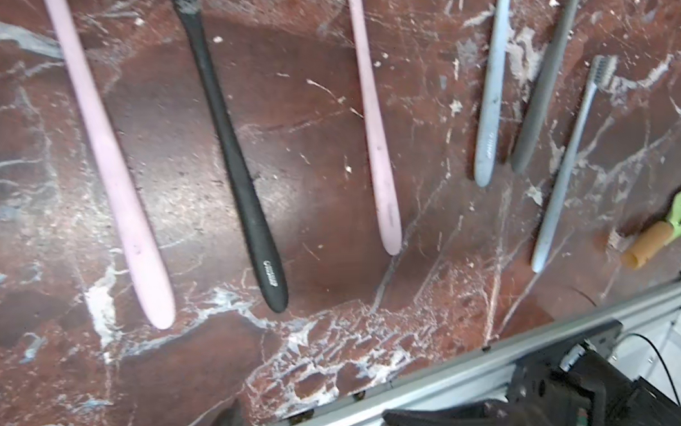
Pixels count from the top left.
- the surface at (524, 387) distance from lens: 47 cm
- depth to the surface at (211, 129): 21 cm
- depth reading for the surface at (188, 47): 19 cm
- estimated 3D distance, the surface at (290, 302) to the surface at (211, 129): 12 cm
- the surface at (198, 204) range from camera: 22 cm
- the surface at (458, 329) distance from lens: 38 cm
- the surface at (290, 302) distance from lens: 28 cm
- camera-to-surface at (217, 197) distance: 23 cm
